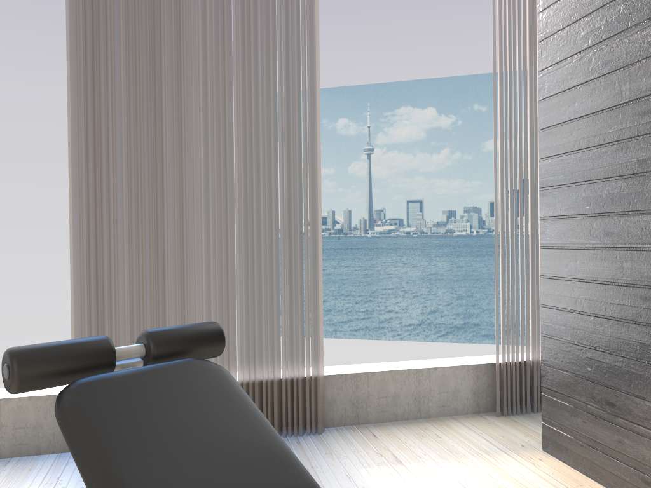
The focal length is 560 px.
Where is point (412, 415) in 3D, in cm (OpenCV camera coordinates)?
(45, 88, 289)

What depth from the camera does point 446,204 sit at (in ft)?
102

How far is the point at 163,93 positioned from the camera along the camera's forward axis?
2.53m

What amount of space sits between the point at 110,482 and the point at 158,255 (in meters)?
1.76

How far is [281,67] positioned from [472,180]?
29.4m

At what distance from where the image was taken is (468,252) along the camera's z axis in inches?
1215

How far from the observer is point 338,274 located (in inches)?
1297

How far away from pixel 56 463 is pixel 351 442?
1270mm

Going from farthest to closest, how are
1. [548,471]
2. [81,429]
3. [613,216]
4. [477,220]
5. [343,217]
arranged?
[343,217] → [477,220] → [548,471] → [613,216] → [81,429]

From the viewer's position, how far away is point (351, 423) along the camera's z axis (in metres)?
2.81

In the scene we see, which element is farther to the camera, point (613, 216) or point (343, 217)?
point (343, 217)

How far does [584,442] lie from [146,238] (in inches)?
78.7

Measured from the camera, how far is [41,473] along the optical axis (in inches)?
89.8

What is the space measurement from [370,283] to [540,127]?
30153mm

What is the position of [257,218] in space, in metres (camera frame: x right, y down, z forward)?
(-0.32, -0.12, 2.63)

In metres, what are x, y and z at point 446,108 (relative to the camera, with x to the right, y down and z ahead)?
(6.68, -7.46, 31.12)

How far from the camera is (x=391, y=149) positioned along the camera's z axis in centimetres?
3199

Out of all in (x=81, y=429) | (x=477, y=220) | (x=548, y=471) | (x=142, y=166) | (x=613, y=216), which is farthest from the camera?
(x=477, y=220)

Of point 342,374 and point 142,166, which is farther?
point 342,374

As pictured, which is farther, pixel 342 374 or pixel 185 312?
pixel 342 374

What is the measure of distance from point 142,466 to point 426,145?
3167 cm

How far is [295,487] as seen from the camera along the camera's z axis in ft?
3.13

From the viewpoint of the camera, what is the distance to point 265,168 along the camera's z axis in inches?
103
